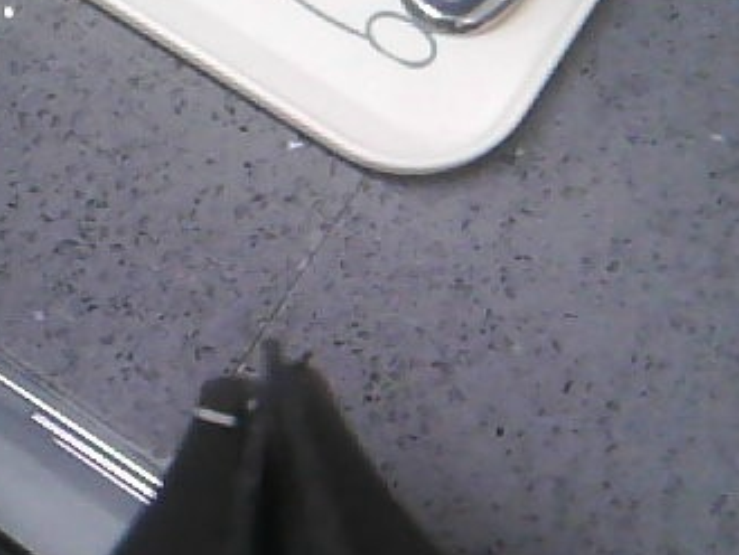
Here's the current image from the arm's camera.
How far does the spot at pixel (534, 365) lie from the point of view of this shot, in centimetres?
28.1cm, roughly.
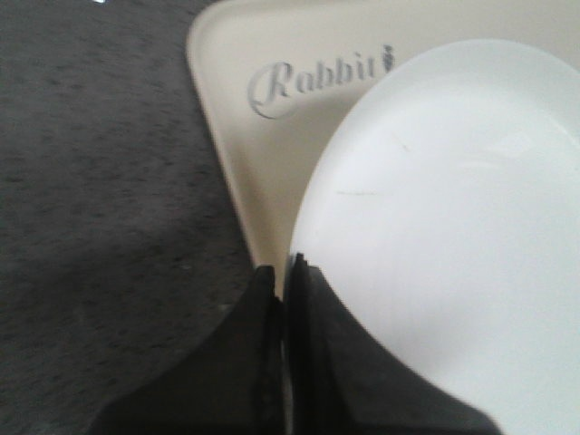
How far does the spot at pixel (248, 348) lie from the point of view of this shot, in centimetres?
7.8cm, roughly.
